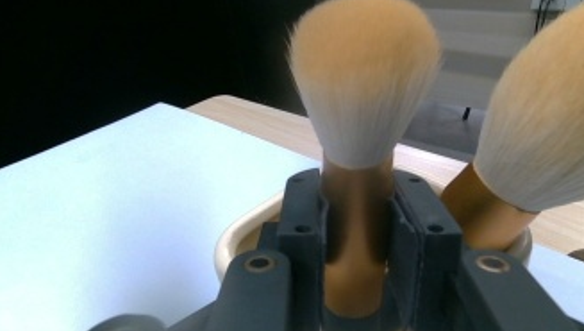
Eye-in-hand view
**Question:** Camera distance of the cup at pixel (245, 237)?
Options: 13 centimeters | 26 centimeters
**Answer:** 13 centimeters

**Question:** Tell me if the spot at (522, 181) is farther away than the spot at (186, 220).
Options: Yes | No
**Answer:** No

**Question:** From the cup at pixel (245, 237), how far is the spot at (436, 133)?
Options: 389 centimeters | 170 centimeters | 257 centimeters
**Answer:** 170 centimeters

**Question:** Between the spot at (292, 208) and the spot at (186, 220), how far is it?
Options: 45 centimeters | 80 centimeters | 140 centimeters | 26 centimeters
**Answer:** 26 centimeters

